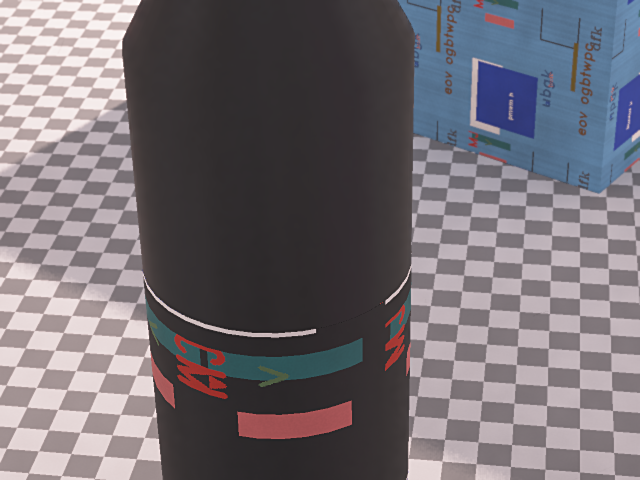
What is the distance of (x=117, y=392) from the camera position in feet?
2.26

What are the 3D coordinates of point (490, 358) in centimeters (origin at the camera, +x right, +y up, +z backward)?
(7.9, -5.5, -70.6)

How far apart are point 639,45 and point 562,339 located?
0.609 ft

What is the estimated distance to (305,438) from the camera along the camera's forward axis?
1.584 ft

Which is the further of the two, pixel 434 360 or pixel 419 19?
pixel 419 19

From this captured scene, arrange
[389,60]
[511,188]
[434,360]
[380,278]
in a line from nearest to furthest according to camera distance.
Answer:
[389,60] < [380,278] < [434,360] < [511,188]

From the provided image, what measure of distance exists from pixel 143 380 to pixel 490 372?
15.9 cm

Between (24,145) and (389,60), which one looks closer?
(389,60)

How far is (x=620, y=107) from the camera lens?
816 mm

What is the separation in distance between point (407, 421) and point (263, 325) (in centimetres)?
8.7

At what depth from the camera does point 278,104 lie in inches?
16.51

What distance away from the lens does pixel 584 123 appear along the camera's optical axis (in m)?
0.82

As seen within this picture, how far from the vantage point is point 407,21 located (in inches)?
17.86

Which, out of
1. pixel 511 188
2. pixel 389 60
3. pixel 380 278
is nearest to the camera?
pixel 389 60

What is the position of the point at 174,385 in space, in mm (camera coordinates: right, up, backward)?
(-47, -47, -490)

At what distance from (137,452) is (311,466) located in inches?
7.15

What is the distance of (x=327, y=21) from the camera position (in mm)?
422

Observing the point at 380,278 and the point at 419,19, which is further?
the point at 419,19

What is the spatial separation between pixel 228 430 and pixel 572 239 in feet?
1.16

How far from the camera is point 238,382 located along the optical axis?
472 mm

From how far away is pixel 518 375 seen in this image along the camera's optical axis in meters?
0.69

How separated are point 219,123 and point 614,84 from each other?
1.381 ft

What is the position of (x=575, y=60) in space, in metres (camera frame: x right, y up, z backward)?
(0.135, 0.095, -0.801)
